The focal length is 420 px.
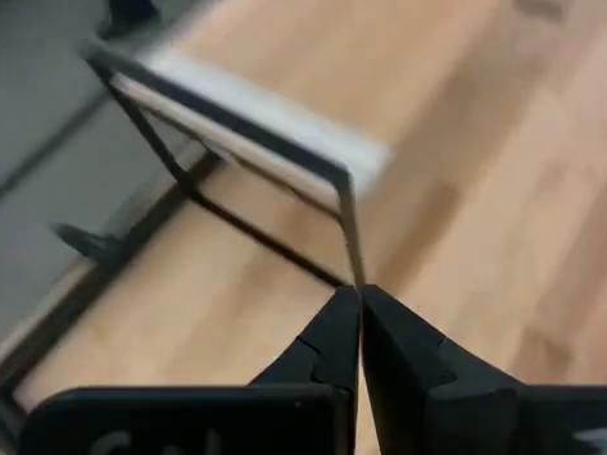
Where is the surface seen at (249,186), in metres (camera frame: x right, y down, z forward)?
(-0.053, -0.040, 0.412)

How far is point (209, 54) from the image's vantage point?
0.285 metres

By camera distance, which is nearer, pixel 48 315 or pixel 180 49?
pixel 180 49

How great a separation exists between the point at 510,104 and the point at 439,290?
8.22 inches

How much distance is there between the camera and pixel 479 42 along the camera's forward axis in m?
0.446

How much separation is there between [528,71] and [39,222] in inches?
61.38

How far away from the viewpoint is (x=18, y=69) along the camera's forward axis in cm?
184.4

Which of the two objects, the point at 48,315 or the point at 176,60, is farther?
the point at 48,315

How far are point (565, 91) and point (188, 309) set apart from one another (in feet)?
1.362

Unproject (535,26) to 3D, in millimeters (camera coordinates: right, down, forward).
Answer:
(253, -220, 443)

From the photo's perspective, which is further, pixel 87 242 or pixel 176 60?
pixel 87 242

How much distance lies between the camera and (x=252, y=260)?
0.375m

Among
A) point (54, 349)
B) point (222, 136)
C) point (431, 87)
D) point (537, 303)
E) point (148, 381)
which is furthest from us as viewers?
point (431, 87)

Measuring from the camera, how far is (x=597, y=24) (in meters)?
0.430

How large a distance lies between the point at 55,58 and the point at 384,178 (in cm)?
197.5

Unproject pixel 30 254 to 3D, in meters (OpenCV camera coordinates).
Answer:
(-0.915, 0.091, 1.414)

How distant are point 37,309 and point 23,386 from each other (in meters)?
0.068

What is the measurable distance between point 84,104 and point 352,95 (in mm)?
1689

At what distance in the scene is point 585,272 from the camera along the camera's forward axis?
1.049 ft

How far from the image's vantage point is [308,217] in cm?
38.6

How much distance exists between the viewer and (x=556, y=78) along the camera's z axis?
1.337ft

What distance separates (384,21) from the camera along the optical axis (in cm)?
36.5

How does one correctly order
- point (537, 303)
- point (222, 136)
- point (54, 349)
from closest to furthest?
1. point (222, 136)
2. point (537, 303)
3. point (54, 349)
